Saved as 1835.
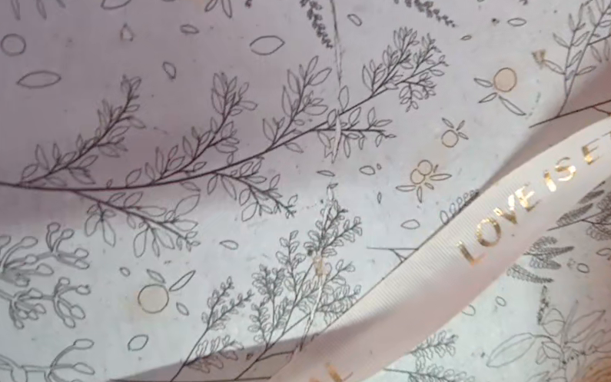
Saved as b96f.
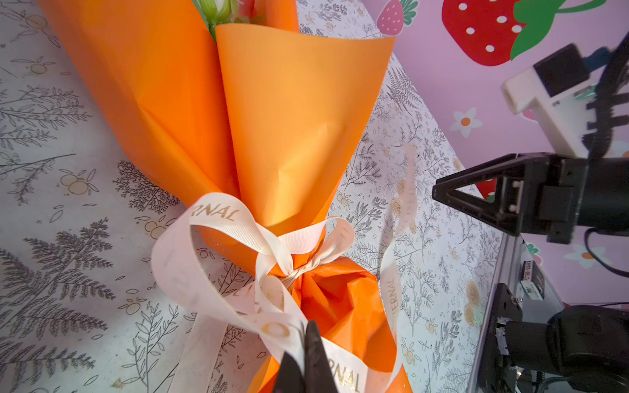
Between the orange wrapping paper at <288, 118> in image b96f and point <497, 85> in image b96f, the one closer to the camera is the orange wrapping paper at <288, 118> in image b96f.
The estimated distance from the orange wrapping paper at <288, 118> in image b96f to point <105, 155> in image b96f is 15.0 cm.
